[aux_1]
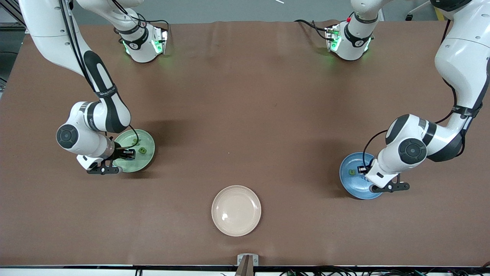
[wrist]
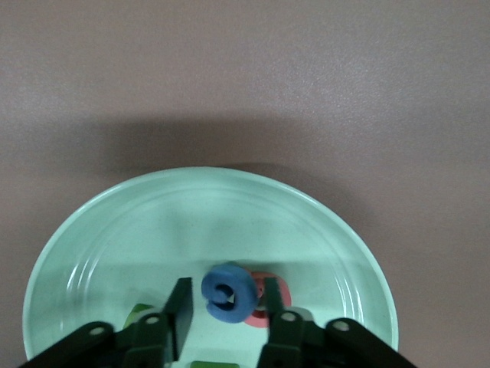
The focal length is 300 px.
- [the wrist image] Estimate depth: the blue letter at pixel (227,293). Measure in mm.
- 154 mm
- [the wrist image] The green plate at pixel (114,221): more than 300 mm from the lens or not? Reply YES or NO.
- NO
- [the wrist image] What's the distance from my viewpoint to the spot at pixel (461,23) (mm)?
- 141 mm
